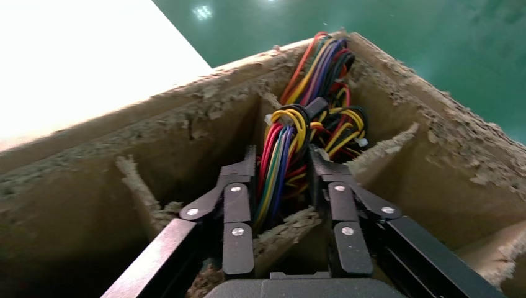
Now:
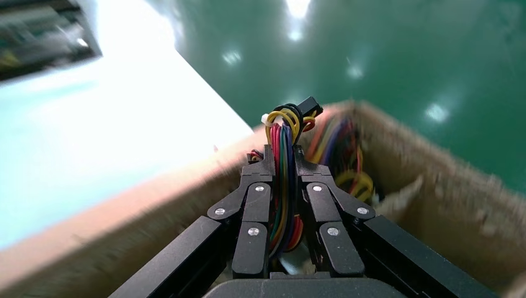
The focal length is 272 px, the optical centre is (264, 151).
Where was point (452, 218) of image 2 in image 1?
[441, 167]
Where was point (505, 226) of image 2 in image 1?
[499, 175]
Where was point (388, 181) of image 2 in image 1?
[375, 126]
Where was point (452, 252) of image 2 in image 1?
[434, 206]
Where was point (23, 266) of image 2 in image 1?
out of view
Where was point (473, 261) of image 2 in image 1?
[455, 214]
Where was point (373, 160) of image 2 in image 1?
[360, 101]
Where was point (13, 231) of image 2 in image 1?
out of view
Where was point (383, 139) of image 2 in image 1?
[375, 75]
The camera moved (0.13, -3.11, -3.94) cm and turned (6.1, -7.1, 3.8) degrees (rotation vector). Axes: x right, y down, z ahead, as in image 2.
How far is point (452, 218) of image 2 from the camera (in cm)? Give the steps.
Match in image 1: (441, 167)
Lens distortion: small
With the camera's turn undone = (441, 167) rotated by (-6.1, 7.1, -3.8) degrees = (498, 185)
Disparity in x = 498 - 452 = 46 px
Pixels from centre = 498 - 264 = 234 px
Depth = (focal length × move right - pixels from centre × move ahead) / disparity = (272 × 0.13 - 234 × (-3.94)) / 46 = (35.36 - (-921.96)) / 46 = 957.32 / 46 = 20.8 cm
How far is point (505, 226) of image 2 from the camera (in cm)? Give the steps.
Match in image 1: (499, 175)
Lens distortion: small
With the camera's turn undone = (499, 175) rotated by (-6.1, 7.1, -3.8) degrees = (571, 190)
Disparity in x = 571 - 505 = 66 px
Pixels from centre = 571 - 264 = 307 px
Depth = (focal length × move right - pixels from centre × move ahead) / disparity = (272 × 0.13 - 307 × (-3.94)) / 66 = (35.36 - (-1209.58)) / 66 = 1244.94 / 66 = 18.9 cm
